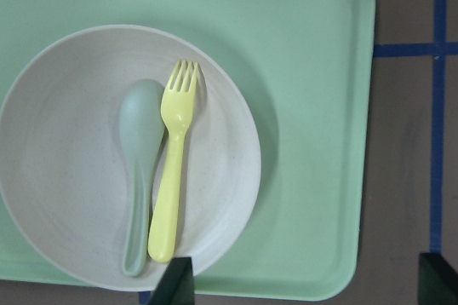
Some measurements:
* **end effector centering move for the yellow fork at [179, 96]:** Left: 8 centimeters, up: 6 centimeters
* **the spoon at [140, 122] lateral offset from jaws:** Left: 12 centimeters
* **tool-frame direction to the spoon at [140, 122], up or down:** Up
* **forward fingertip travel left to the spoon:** 15 centimeters
